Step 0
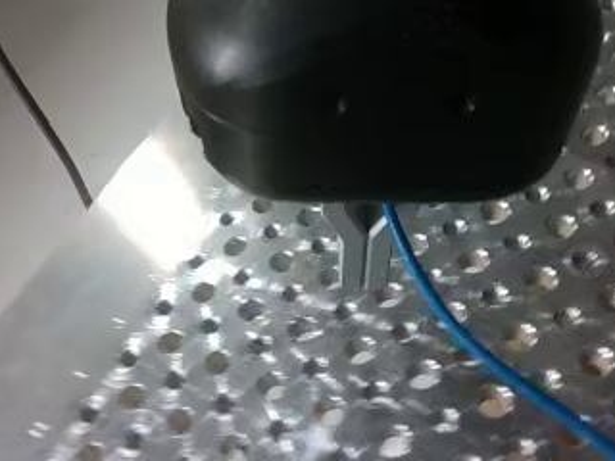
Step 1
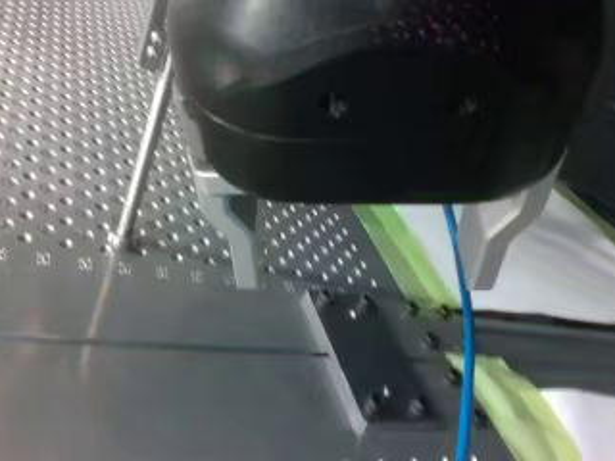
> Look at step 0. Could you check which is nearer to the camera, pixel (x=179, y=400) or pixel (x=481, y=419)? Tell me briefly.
Depth-wise, of pixel (x=179, y=400) and pixel (x=481, y=419), the nearer is pixel (x=481, y=419).
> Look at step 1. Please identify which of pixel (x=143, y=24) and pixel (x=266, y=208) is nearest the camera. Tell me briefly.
Of pixel (x=143, y=24) and pixel (x=266, y=208), the shallower in depth is pixel (x=266, y=208).
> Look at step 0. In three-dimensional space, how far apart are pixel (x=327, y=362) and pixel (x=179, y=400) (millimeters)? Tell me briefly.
The distance from pixel (x=327, y=362) to pixel (x=179, y=400) is 47 millimeters.
